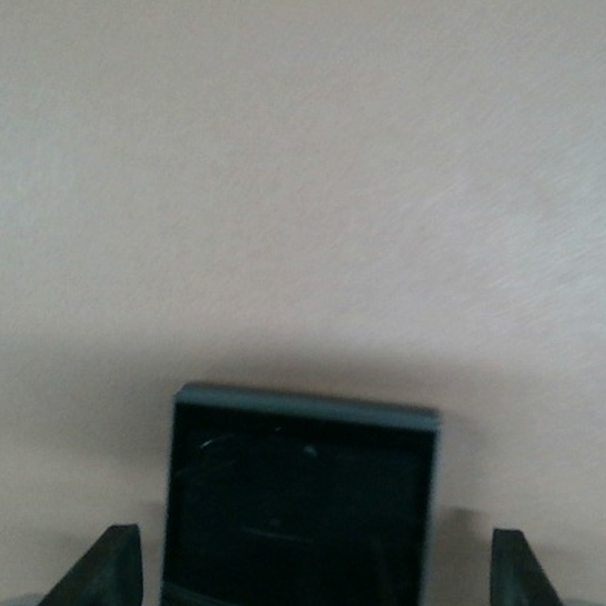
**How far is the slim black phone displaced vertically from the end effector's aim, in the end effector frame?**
up 1.9 centimetres

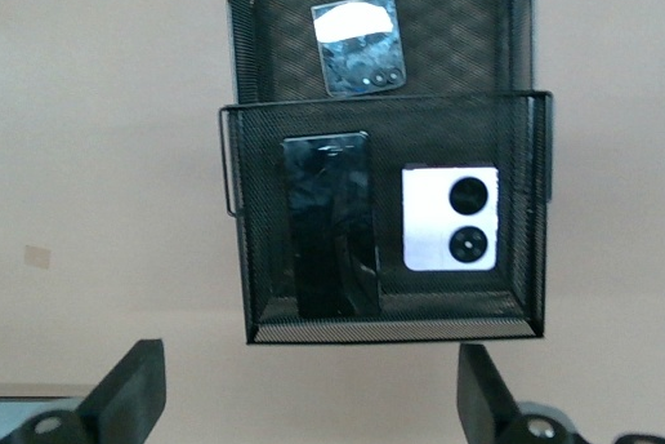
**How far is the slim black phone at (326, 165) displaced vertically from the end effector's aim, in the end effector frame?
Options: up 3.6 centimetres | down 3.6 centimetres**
up 3.6 centimetres

